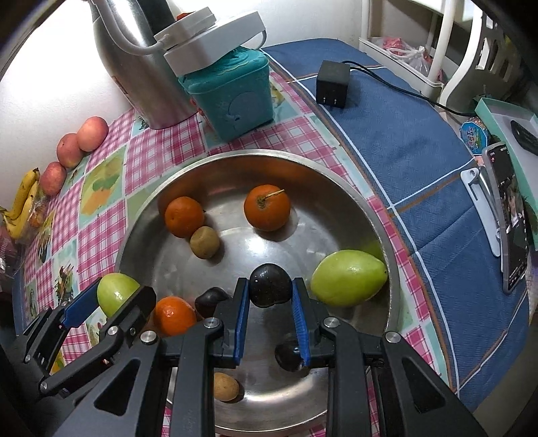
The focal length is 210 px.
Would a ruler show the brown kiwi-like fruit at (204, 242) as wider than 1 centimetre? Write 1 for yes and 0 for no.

1

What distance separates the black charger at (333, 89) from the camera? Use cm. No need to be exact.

That's 19 centimetres.

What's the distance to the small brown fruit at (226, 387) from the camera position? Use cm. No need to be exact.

It's about 12 centimetres away.

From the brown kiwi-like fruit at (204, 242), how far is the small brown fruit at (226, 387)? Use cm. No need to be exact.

Looks like 12 centimetres.

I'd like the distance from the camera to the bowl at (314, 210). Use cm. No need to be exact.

I'd say 17 centimetres.

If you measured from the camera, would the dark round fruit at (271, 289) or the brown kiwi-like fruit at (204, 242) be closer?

The dark round fruit.

